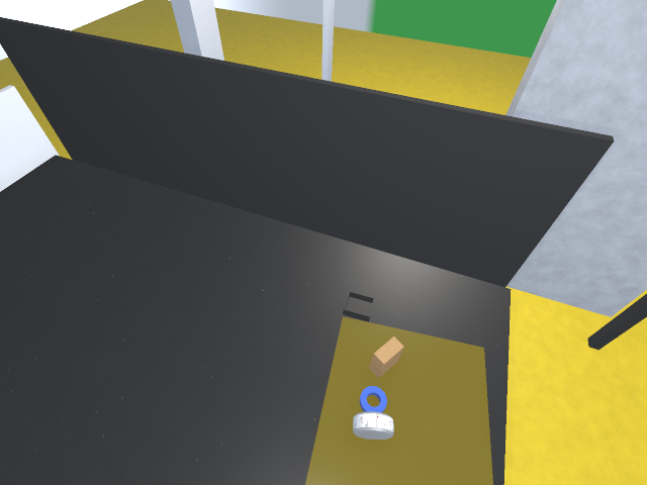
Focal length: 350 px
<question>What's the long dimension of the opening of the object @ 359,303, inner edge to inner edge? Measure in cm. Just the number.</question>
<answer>6.7</answer>
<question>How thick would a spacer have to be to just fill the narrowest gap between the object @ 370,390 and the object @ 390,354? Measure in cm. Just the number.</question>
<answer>2.7</answer>
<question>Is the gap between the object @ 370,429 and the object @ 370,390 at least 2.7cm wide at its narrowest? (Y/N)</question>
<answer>N</answer>
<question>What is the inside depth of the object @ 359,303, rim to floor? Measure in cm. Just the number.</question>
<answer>2.5</answer>
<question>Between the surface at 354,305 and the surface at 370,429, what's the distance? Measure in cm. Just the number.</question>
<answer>34.0</answer>
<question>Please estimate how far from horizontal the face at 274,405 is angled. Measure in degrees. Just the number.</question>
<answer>0</answer>
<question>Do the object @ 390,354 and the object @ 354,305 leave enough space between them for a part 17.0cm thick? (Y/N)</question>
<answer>N</answer>
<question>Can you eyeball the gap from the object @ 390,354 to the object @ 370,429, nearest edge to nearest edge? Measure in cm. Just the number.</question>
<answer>9.9</answer>
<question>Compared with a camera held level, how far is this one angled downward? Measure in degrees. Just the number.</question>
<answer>49</answer>
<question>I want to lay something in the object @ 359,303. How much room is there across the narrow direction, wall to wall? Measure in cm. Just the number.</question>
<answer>5.6</answer>
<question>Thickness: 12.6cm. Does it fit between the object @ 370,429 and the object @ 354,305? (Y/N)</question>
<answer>Y</answer>
